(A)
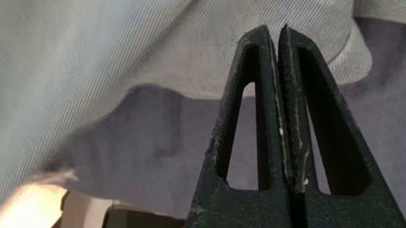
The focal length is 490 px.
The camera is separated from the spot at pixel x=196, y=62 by 20.9cm.
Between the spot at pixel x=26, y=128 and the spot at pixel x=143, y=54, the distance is 7.8cm.
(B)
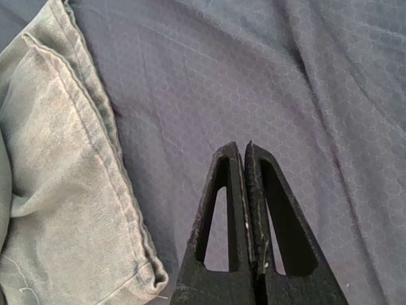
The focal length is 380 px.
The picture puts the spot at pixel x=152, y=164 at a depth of 33.0cm.
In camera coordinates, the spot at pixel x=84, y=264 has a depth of 35.5cm.
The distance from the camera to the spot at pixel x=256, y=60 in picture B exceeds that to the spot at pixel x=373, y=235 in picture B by 4.3cm.
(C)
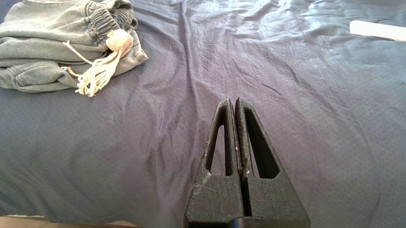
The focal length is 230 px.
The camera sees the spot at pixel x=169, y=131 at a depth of 37.6cm.
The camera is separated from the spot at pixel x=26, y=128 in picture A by 24.6cm.
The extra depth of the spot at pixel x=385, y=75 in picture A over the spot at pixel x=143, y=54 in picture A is 3.7cm.
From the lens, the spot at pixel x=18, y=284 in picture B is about 38.7cm away.
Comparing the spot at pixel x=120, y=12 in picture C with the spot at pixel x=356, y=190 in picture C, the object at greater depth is the spot at pixel x=120, y=12 in picture C.
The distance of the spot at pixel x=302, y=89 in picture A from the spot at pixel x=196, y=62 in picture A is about 10.7cm.
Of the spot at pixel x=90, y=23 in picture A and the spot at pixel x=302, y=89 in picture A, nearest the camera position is the spot at pixel x=302, y=89 in picture A.
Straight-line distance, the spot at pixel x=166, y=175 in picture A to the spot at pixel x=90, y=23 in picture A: 16.1cm.
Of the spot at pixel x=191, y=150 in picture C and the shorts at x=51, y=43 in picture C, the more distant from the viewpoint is the shorts at x=51, y=43 in picture C.
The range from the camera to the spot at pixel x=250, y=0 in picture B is 28.2cm.
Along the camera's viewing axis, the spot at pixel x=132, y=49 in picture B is 34.0cm out.
